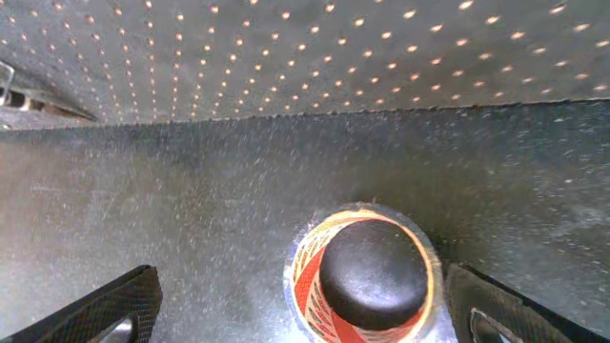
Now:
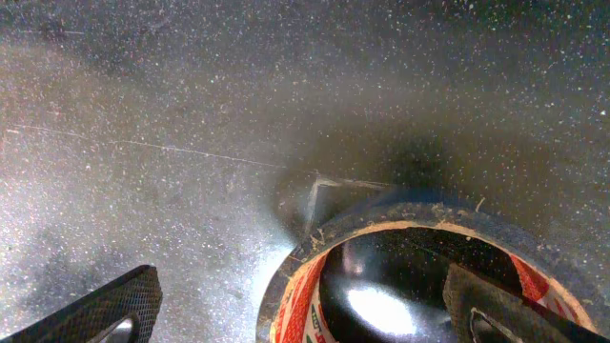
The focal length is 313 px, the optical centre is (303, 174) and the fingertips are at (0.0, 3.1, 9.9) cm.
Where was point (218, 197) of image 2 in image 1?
[259, 227]
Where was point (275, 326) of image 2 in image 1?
[293, 267]
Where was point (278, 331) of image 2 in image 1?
[295, 271]
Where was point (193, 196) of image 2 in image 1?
[244, 228]
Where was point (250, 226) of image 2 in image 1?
[277, 242]
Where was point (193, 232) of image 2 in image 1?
[243, 250]
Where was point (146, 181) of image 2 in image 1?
[214, 222]
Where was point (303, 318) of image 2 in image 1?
[312, 275]
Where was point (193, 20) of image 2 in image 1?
[246, 131]
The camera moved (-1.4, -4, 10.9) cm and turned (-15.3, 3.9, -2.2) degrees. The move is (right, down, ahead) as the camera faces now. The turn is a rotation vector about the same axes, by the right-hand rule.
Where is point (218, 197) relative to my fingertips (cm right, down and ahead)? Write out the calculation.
Same point in image 1: (259, 227)
Lens distortion: small
Without the rotation = (259, 227) rotated by (15.3, -3.9, 2.2) degrees = (237, 141)
Shift in y = 141 - 197 = -56 px
Pixels from centre = 141 - 174 = -33 px
Depth = (focal length × move down - pixels from centre × move ahead) / shift = (313 × (-4) - (-33) × 10.9) / (-56) = (-1252 - (-359.7)) / (-56) = -892.3 / (-56) = 15.9 cm
Right of the camera = (x - centre x) × depth / focal length = (218 - 303) × 15.9 / 313 = -4.3 cm
Down from the camera = (y - centre y) × depth / focal length = (197 - 174) × 15.9 / 313 = 1.2 cm
Offset = (right, down, depth) - fingertips = (-4.3, 1.2, 15.9) - (0.0, 3.1, 9.9) = (-4.3, -1.9, 6.0) cm
Would the fingertips close on that exact spot? no
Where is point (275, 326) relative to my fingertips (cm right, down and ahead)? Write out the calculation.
Same point in image 1: (293, 267)
Lens distortion: small
Without the rotation = (293, 267) rotated by (15.3, -3.9, 2.2) degrees = (270, 180)
Shift in y = 180 - 326 = -146 px
Pixels from centre = 180 - 174 = 6 px
Depth = (focal length × move down - pixels from centre × move ahead) / shift = (313 × (-4) - 6 × 10.9) / (-146) = (-1252 - 65.4) / (-146) = -1317.4 / (-146) = 9.0 cm
Right of the camera = (x - centre x) × depth / focal length = (275 - 303) × 9.0 / 313 = -0.8 cm
Down from the camera = (y - centre y) × depth / focal length = (326 - 174) × 9.0 / 313 = 4.4 cm
Offset = (right, down, depth) - fingertips = (-0.8, 4.4, 9.0) - (0.0, 3.1, 9.9) = (-0.8, 1.3, -0.9) cm
Would the fingertips close on that exact spot? yes
